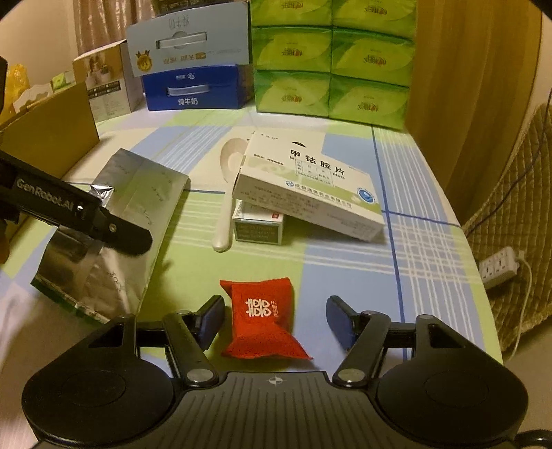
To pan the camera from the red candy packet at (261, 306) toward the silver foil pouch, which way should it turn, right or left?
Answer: left
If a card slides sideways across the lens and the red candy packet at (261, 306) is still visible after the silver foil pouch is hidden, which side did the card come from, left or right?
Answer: left
